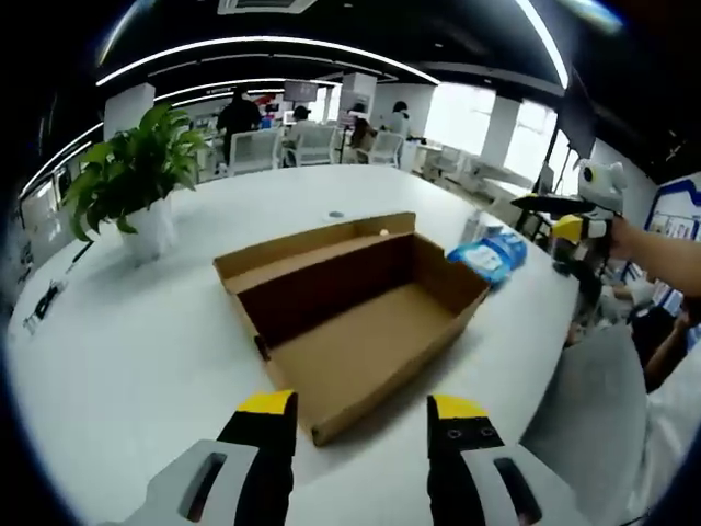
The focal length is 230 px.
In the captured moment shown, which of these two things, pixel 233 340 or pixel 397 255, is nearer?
pixel 233 340

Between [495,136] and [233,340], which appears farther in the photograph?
[495,136]

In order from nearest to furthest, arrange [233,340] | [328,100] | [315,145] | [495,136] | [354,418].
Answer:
[354,418] → [233,340] → [315,145] → [495,136] → [328,100]

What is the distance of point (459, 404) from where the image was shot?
0.087 meters

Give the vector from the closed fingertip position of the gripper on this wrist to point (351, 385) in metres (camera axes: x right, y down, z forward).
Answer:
(-0.010, 0.060, 0.125)

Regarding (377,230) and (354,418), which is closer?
(354,418)

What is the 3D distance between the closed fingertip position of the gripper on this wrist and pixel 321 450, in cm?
13.6

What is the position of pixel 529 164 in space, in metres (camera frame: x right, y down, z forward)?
(3.189, -2.349, 3.081)

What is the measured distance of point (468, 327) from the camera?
1.151 feet

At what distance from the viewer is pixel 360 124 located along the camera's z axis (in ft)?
8.752

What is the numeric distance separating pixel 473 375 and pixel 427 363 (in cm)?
7.5

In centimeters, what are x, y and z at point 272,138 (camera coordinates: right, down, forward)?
(-79.6, -132.9, 163.2)

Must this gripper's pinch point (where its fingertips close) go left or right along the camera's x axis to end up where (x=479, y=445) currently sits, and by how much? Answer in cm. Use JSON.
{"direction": "right", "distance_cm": 4.4}

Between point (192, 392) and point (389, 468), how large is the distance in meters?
0.237

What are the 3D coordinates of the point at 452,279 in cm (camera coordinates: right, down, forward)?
(14.2, -1.3, 34.3)

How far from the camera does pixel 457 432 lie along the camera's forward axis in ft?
0.231

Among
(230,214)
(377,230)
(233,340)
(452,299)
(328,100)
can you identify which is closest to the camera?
(233,340)

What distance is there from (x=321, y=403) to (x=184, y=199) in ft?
2.683

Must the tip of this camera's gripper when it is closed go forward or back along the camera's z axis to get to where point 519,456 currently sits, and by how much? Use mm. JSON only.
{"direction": "back", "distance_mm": 78}

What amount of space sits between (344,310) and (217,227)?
400 millimetres

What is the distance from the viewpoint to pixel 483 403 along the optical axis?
24.7 centimetres

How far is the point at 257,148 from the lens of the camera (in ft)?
5.366

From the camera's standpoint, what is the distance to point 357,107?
2.899 metres

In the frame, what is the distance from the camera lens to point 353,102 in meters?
2.780

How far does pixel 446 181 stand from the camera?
4323 mm

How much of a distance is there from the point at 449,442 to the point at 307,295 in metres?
0.254

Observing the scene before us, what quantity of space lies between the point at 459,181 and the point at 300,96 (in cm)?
343.7
